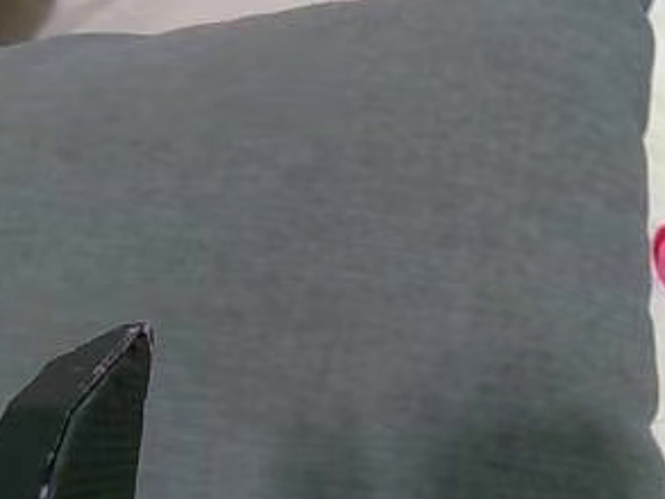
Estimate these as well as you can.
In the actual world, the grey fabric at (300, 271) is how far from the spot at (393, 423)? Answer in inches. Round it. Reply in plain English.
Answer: It's about 2 inches.
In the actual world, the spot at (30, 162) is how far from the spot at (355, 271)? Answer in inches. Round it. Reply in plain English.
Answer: It's about 5 inches.
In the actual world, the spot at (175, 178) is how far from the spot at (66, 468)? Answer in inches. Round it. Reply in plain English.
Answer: It's about 8 inches.
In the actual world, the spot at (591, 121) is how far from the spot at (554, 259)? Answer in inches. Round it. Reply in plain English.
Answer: It's about 2 inches.
